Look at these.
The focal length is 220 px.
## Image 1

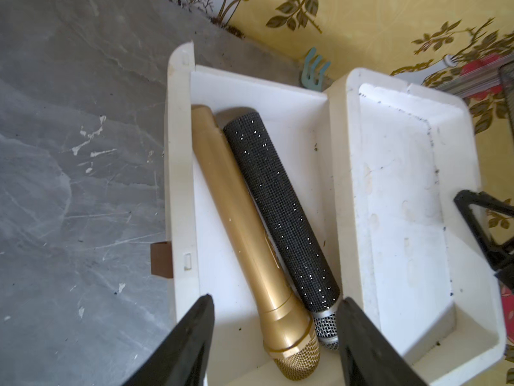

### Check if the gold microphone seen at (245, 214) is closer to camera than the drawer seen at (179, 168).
No.

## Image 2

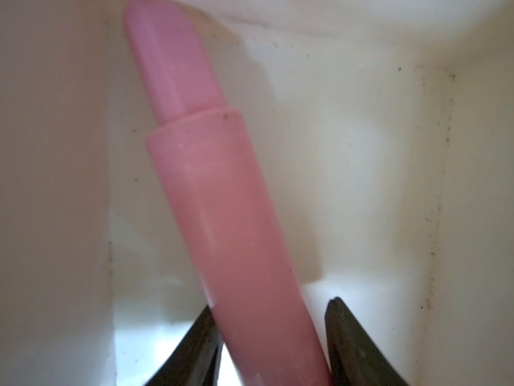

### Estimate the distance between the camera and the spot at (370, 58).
9.8 centimeters.

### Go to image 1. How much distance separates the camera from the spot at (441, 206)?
24.1 centimeters.

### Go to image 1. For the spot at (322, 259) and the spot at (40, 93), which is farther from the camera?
The spot at (40, 93).

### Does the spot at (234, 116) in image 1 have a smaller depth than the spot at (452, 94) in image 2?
No.

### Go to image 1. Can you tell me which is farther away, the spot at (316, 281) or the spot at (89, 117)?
The spot at (89, 117).

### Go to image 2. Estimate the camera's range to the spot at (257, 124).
9.7 centimeters.

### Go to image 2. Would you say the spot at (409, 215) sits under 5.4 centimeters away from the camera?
No.

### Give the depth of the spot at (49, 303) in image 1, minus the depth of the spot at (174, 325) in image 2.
15.2 centimeters.

